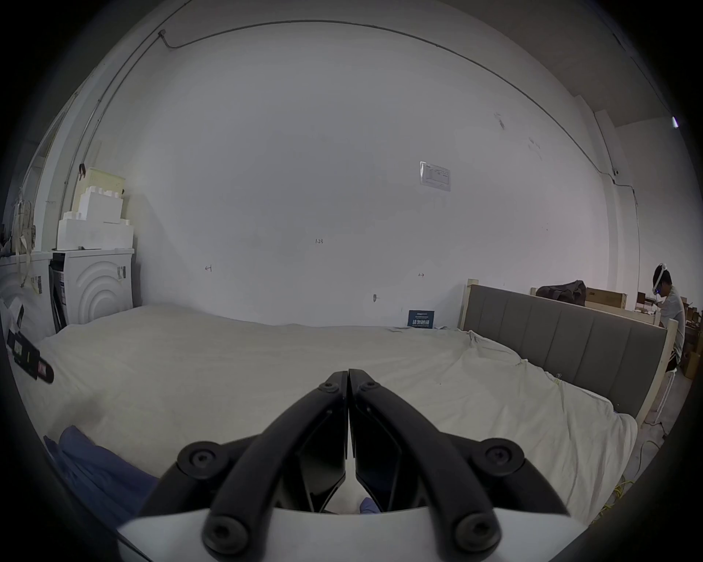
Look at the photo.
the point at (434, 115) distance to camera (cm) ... 110.1
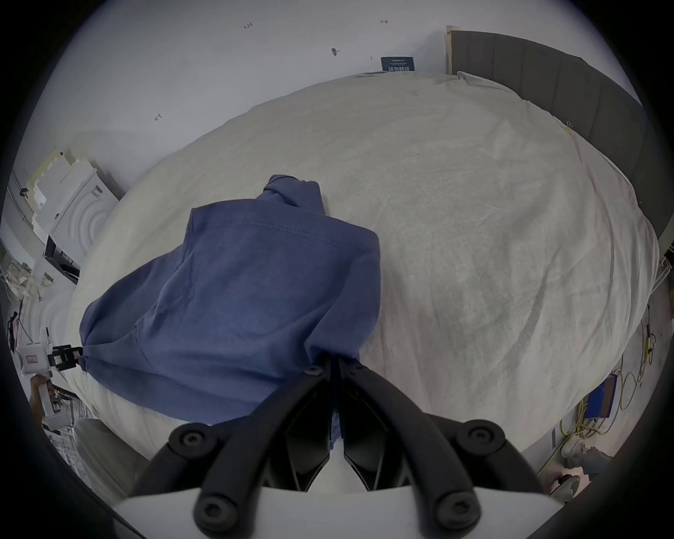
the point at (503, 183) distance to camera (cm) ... 17.6
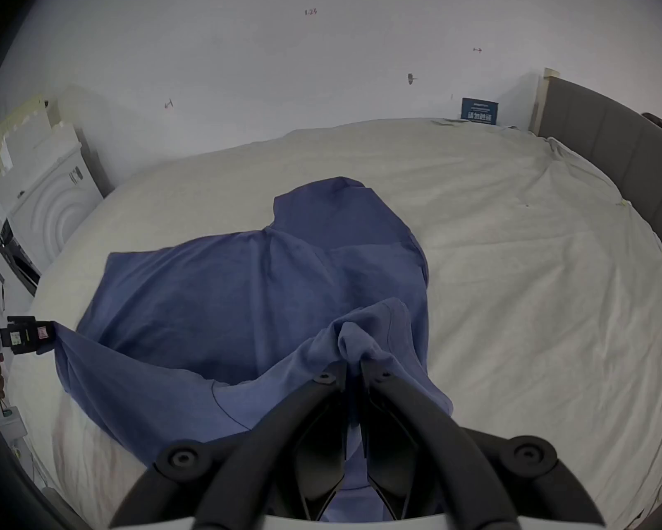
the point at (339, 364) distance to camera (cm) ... 10.4
